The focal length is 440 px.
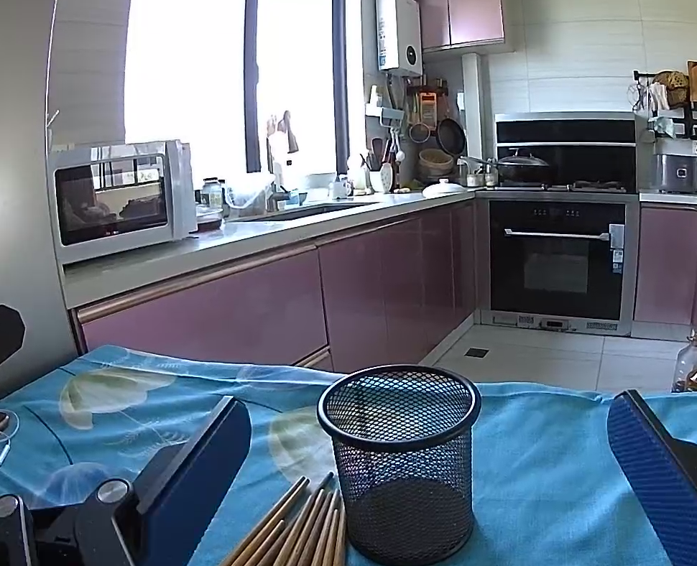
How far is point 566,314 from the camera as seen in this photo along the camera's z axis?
2233 mm

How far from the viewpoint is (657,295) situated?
1.904 m

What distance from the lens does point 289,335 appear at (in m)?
1.196

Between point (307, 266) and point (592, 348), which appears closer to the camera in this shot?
point (307, 266)

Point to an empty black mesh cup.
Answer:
(403,470)

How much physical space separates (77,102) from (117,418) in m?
1.138

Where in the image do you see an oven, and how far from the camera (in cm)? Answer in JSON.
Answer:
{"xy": [557, 255], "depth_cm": 217.8}

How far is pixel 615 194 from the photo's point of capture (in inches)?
75.28

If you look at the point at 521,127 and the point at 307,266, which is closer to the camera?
the point at 307,266

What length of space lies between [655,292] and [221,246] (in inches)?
82.77

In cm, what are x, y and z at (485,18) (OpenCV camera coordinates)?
(79.1, -166.8, 230.7)

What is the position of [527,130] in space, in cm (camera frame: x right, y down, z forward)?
(110.2, -97.1, 249.5)

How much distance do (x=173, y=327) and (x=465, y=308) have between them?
1.852 m

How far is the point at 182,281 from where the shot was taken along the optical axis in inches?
35.33

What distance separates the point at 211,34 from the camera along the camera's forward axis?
1.620 metres

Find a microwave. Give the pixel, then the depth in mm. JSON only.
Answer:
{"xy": [119, 201], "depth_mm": 924}

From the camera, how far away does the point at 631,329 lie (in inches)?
79.71

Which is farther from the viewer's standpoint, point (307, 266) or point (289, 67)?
point (289, 67)

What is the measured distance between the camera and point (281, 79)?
206.5 cm

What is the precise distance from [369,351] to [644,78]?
2323mm
